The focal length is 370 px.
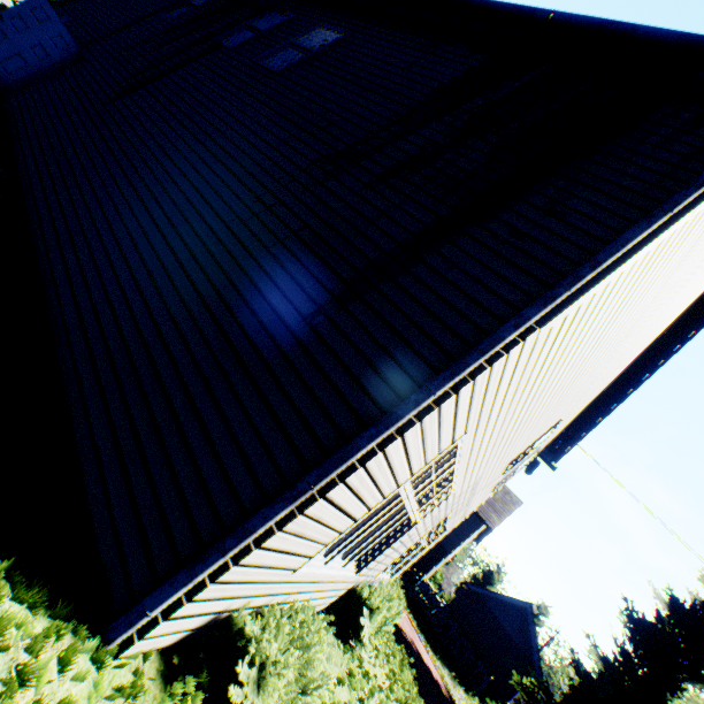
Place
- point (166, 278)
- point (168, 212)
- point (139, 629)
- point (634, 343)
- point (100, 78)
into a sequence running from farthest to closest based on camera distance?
1. point (100, 78)
2. point (634, 343)
3. point (168, 212)
4. point (166, 278)
5. point (139, 629)

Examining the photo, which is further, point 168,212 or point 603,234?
point 168,212

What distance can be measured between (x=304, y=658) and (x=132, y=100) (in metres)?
9.00

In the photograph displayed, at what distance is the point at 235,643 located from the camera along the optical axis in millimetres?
2866

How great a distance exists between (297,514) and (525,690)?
24.0 metres

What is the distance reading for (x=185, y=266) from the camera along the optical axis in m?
3.97

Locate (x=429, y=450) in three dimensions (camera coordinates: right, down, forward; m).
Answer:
(0.68, 0.87, 3.27)

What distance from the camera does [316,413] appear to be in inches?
109

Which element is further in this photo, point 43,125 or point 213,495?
point 43,125

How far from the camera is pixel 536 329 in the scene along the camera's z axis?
277cm

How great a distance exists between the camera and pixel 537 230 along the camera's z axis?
327cm

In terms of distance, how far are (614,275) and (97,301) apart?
195 inches

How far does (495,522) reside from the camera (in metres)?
27.0

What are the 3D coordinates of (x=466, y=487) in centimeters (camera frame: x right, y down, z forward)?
(202, 239, 654)

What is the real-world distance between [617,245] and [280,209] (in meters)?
3.26

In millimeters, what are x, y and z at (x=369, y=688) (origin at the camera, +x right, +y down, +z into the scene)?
(259, 4985, 5502)

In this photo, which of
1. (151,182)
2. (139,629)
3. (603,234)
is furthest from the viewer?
(151,182)

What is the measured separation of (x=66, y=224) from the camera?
4.94 meters

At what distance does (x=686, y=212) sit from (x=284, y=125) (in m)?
4.75

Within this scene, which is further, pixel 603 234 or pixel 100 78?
pixel 100 78

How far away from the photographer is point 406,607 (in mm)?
20530

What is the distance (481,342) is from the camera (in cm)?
268

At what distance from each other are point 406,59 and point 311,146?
7.67 ft
